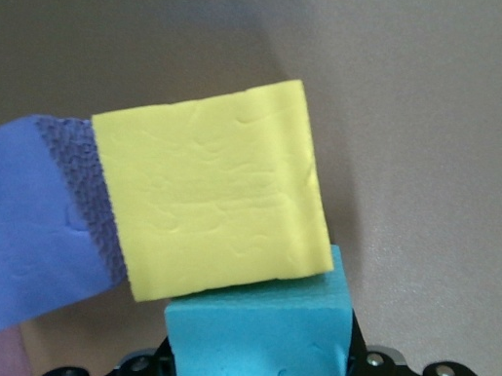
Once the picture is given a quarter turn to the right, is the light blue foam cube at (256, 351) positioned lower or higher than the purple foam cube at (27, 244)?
lower
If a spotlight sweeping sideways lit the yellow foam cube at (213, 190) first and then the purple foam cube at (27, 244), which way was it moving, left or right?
left
